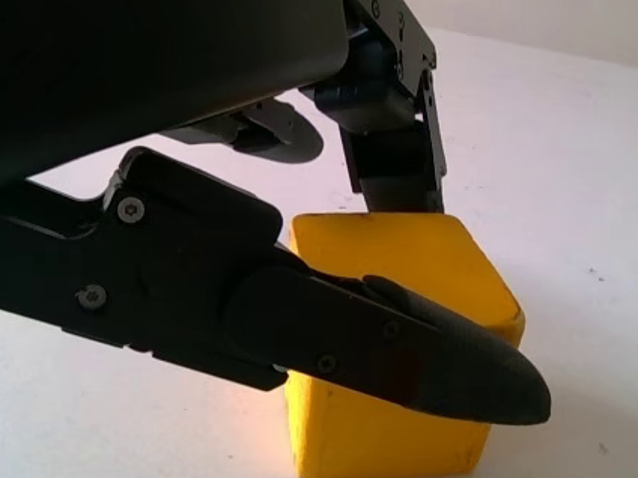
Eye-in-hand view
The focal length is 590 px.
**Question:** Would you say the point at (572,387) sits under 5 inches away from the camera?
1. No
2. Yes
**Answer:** 1. No

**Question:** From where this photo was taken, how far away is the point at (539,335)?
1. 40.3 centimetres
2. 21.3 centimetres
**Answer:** 2. 21.3 centimetres

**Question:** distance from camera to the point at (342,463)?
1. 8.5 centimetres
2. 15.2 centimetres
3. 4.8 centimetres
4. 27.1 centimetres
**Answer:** 2. 15.2 centimetres

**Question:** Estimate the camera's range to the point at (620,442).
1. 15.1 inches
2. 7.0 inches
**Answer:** 2. 7.0 inches

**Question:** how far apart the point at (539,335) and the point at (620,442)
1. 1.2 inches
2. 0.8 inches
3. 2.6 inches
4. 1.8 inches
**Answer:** 4. 1.8 inches

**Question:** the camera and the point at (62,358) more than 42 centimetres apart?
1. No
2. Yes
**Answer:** 1. No

